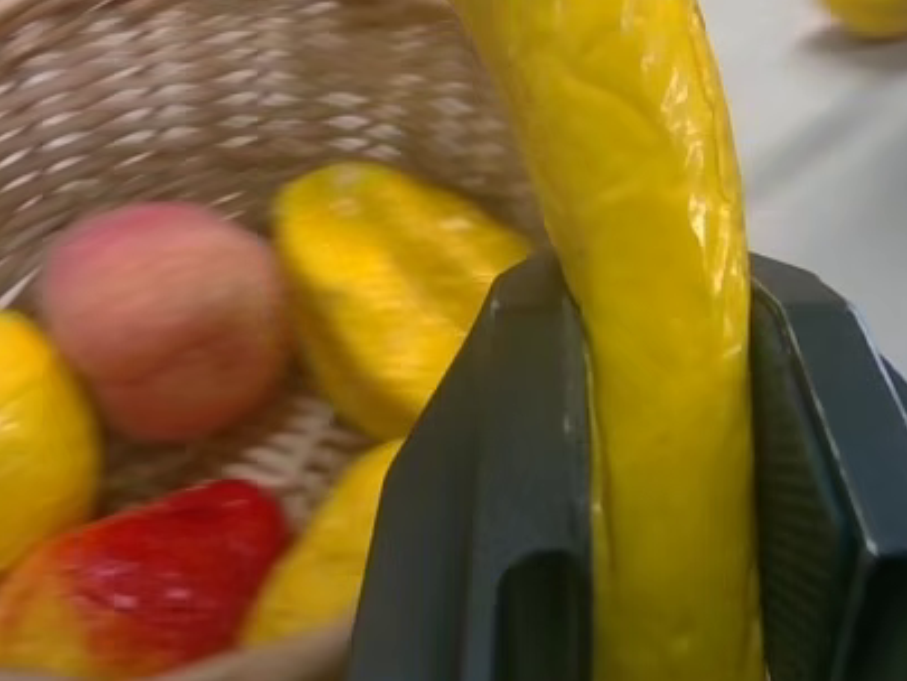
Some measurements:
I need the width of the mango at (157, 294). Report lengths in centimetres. about 5.3 cm
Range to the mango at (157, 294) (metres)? about 0.215 m
